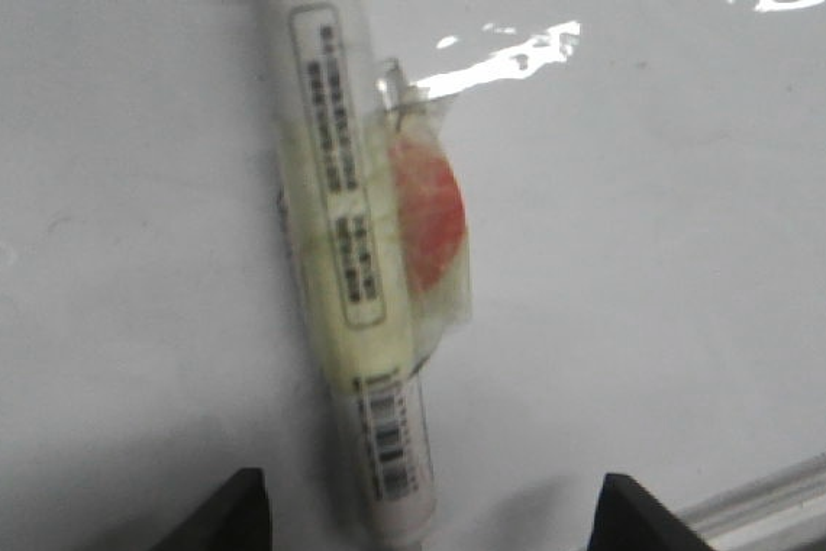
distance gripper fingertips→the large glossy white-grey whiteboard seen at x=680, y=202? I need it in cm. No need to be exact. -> 7 cm
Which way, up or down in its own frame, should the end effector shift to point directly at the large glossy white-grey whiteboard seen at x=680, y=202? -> up
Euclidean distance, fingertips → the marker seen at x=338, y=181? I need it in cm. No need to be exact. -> 6 cm
